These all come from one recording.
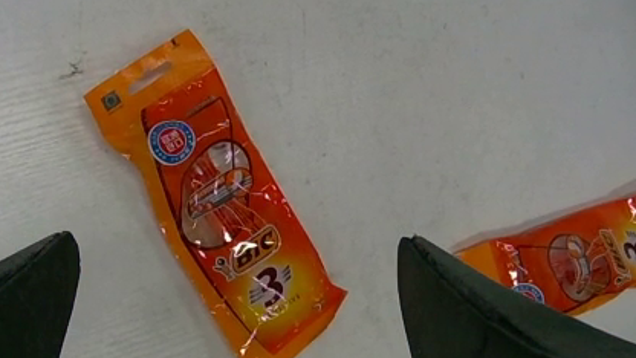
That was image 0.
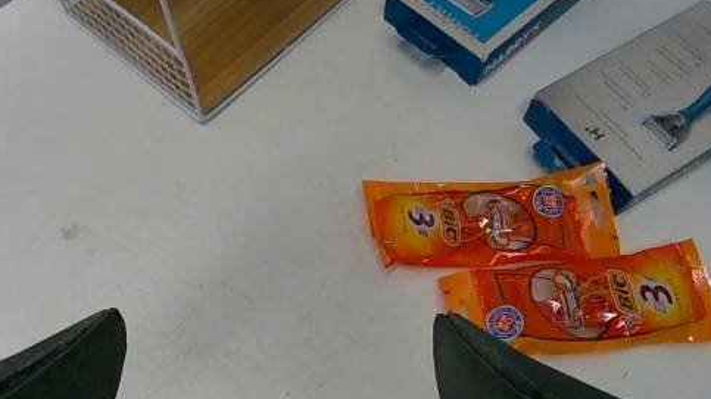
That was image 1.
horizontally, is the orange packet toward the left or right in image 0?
left
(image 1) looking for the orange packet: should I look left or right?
right
